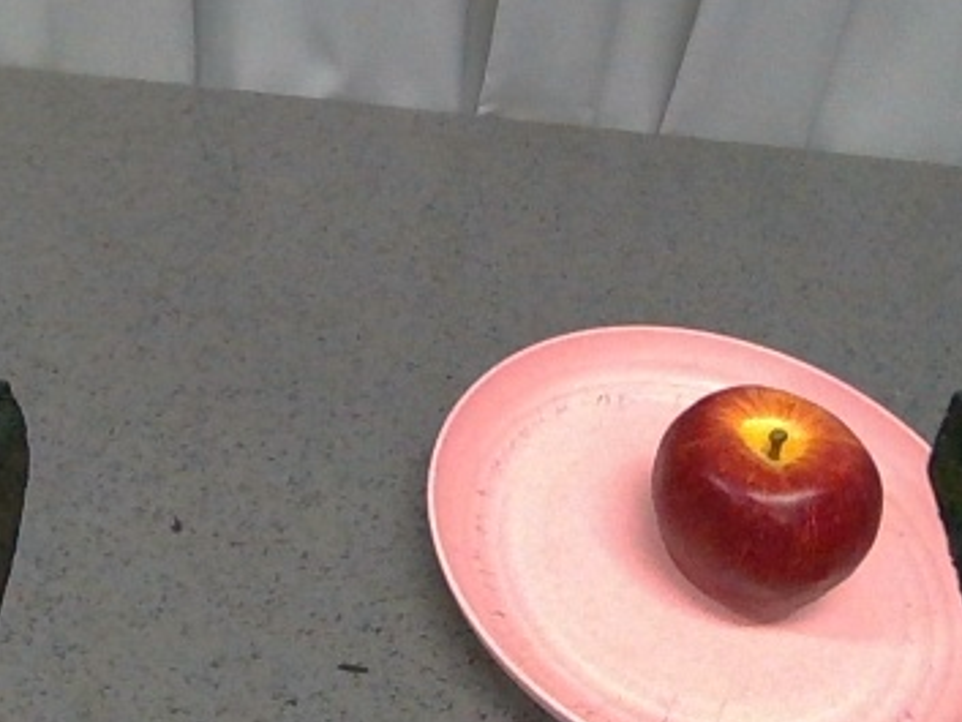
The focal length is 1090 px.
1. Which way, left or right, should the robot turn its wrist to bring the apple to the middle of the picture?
Right.
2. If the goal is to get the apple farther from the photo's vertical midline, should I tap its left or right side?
Left.
